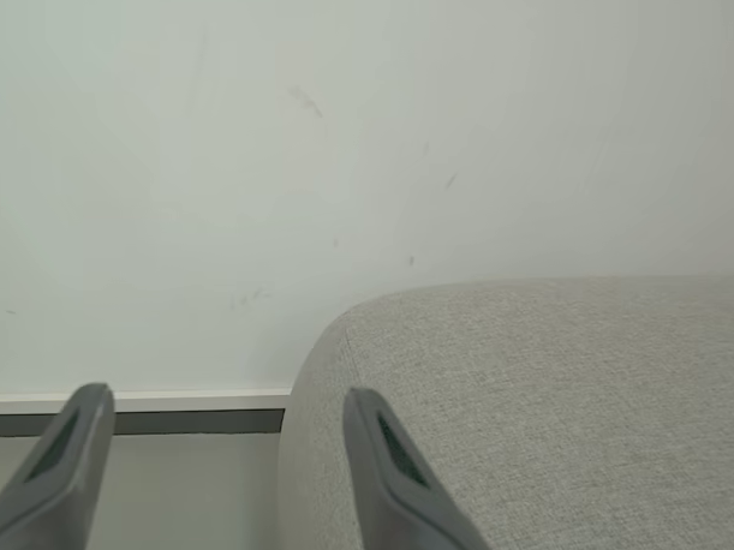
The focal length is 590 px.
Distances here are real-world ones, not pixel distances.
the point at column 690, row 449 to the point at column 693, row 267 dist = 57.9 cm
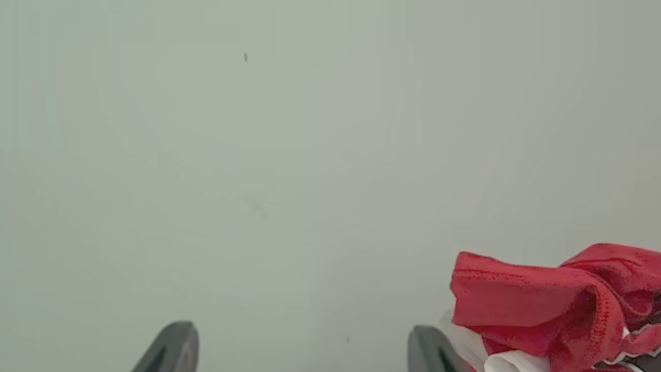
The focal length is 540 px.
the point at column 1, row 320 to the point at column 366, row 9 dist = 56.0 cm
